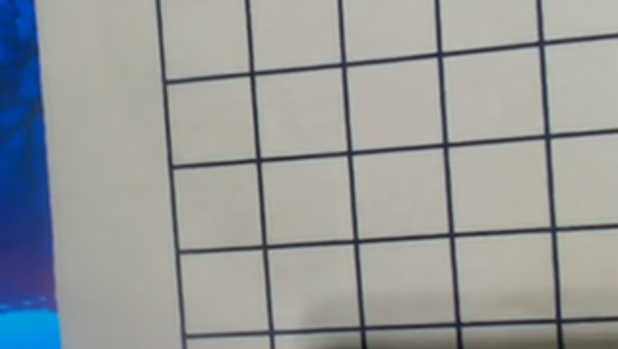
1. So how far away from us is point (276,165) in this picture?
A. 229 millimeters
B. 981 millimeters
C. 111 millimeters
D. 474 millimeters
A.
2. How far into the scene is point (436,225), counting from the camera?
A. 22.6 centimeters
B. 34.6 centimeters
A.
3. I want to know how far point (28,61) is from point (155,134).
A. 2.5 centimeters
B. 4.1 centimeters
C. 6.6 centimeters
B.
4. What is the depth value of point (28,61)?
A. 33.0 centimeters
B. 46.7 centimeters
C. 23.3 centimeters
C.
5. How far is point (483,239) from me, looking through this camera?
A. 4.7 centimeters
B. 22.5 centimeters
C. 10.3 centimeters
B.
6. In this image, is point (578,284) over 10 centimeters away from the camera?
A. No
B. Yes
B.
